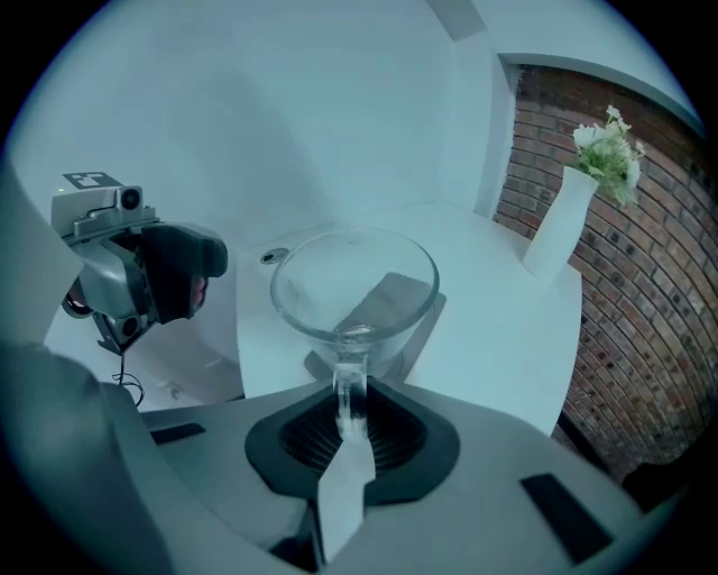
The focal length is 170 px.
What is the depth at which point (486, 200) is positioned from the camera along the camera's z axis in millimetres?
528

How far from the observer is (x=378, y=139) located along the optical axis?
37.0cm

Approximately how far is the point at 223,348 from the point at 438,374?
2.069 ft

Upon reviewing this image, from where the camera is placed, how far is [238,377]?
0.559 meters

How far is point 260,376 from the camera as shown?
154mm

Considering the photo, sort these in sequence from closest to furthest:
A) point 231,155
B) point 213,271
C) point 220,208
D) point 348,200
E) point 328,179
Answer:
point 213,271 < point 231,155 < point 220,208 < point 328,179 < point 348,200

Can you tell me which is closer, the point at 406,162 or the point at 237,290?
the point at 237,290

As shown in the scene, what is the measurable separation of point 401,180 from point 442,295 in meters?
0.429

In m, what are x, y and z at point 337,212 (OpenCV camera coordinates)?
(-0.061, -0.210, 0.443)

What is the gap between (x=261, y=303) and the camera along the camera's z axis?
233 mm

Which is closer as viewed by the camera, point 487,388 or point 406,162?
point 487,388

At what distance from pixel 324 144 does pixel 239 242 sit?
0.311 metres

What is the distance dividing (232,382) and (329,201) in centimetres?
78.3

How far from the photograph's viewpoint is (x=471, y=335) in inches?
7.75

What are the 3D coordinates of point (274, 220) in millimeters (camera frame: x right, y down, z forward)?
(-207, -165, 371)

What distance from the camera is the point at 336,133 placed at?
317mm

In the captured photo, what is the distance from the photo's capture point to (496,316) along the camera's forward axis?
213 millimetres

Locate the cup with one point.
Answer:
(353,286)
